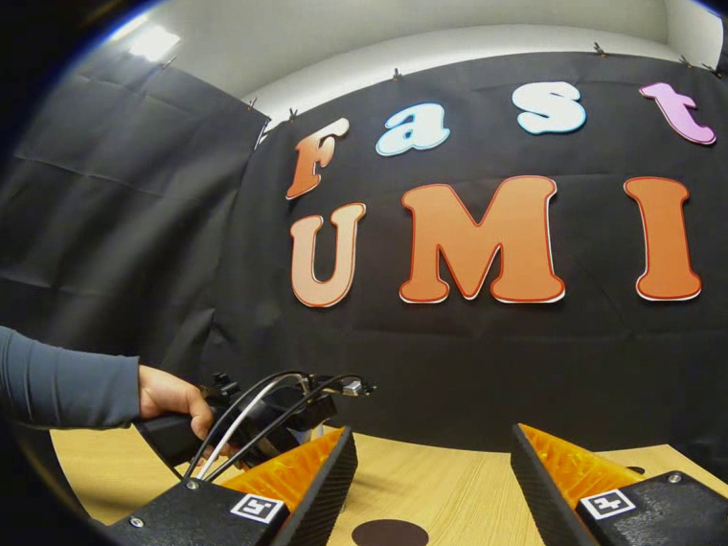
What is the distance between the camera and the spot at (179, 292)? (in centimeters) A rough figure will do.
About 92 centimeters.
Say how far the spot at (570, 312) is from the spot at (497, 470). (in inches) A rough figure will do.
About 14 inches.
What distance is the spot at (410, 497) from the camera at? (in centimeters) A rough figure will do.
About 34 centimeters.
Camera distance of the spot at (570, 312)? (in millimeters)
About 454 millimeters.
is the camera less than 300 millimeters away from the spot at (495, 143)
Nope.
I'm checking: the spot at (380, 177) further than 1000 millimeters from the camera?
Nope.
